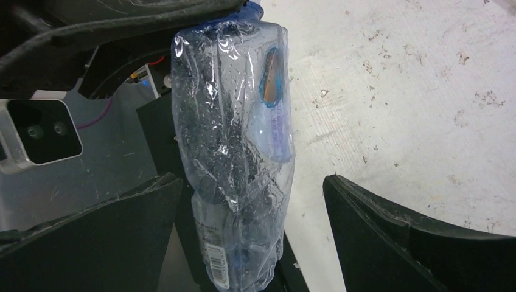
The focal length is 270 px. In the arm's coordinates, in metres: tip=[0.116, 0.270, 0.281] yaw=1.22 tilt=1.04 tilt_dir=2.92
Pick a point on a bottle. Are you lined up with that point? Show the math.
Bottle: at (230, 52)
Going straight down, the gripper lands at: (293, 182)
Error right in the picture ≈ 0.003 m
Error up in the picture ≈ 0.051 m
Picture right, in the arm's axes = (cos(yaw), sin(yaw)) = (cos(1.22), sin(1.22)) = (0.344, 0.939)
Picture up, in the arm's axes = (-sin(yaw), cos(yaw)) = (-0.939, 0.344)
Move = error right · picture right + error up · picture up = 0.003 · (0.344, 0.939) + 0.051 · (-0.939, 0.344) = (-0.047, 0.020) m
Target = tip + move = (0.116, 0.270) + (-0.047, 0.020) = (0.069, 0.290) m
Length of the move = √((-0.047)² + 0.020²) = 0.051 m
Lined up (within 0.02 m)? 0.051 ≥ 0.02, so no
